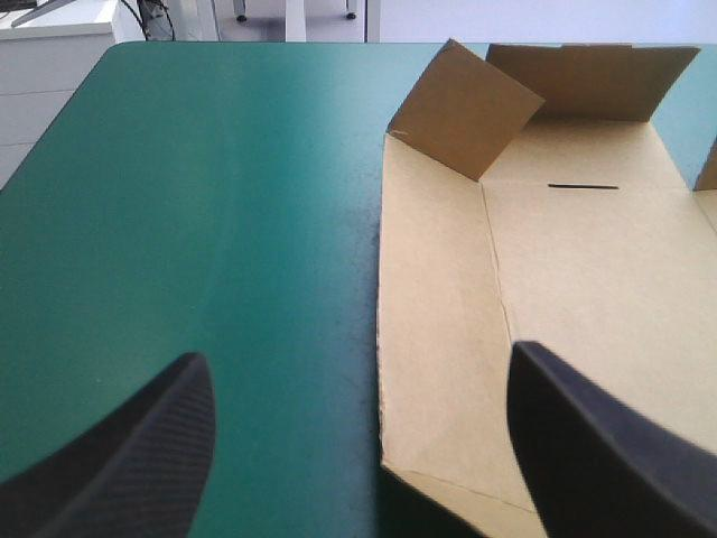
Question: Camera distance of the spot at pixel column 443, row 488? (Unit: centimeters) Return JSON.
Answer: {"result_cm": 27}

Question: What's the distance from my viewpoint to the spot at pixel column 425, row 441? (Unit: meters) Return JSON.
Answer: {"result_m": 0.29}

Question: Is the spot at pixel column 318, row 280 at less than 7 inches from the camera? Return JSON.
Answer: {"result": false}

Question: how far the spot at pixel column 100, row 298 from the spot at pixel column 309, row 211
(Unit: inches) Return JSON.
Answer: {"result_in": 7}

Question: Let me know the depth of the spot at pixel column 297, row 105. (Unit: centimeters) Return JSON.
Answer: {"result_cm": 60}

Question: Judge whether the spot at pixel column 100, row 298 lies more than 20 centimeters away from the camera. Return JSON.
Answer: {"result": true}

